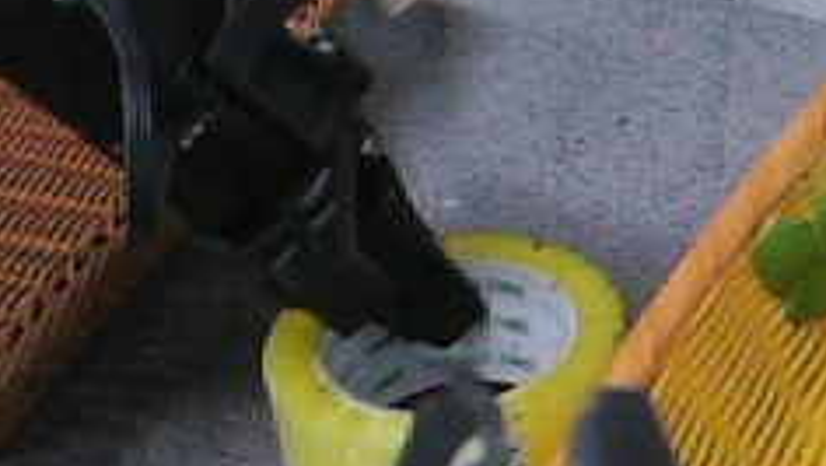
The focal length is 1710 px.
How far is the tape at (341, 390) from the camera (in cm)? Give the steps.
True size ≈ 11.2 cm
Edge pixels: (278, 436), (626, 315)
Size in pixels = √((626 - 278)² + (436 - 315)²) = 368 px
Distance from the camera = focal length · true size / size in pixels = 1710 · 11.2 / 368 = 52.0 cm
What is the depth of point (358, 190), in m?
0.504
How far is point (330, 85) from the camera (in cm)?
49.2
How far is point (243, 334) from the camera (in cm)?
60.5
